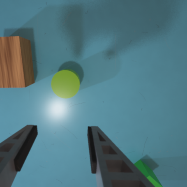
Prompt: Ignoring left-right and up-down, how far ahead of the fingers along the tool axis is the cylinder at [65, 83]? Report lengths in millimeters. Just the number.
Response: 97

